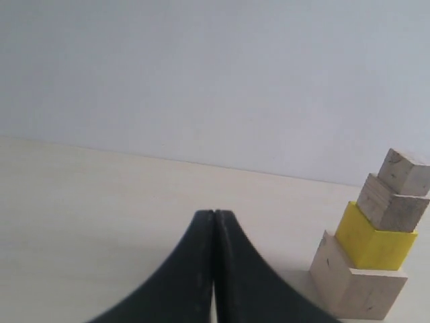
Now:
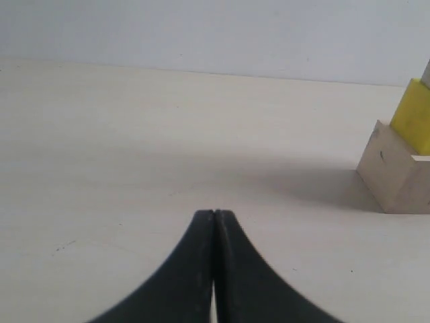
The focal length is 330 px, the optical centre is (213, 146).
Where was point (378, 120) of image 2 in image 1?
[325, 231]
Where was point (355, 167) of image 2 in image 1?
[308, 268]
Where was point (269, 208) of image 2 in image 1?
hidden
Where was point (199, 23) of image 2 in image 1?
[181, 121]
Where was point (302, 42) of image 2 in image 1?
[269, 142]
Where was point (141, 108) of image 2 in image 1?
[121, 197]
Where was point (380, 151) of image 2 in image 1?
[327, 258]
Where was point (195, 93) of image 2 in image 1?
[172, 182]
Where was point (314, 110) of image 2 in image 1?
[277, 206]
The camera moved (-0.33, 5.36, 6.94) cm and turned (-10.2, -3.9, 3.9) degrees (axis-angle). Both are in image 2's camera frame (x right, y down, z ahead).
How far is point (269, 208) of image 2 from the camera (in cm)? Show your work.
Match in image 1: hidden, so can't triangulate
Estimated depth ≈ 37.2 cm
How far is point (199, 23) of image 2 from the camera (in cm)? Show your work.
Match in image 1: (181, 121)
Lens distortion: small
Corrected for the turn = (181, 121) rotated by (10.2, 3.9, -3.9) degrees = (199, 62)
Shift in y = 62 − 23 = 39 px
Pixels from centre = 62 − 146 = -84 px
Depth = (focal length × move down − pixels from centre × move ahead) ÷ shift = (330 × 5.36 − (-84) × 6.94) ÷ 39 = (1768.8 − (-582.96)) ÷ 39 = 2351.76 ÷ 39 = 60.3 cm
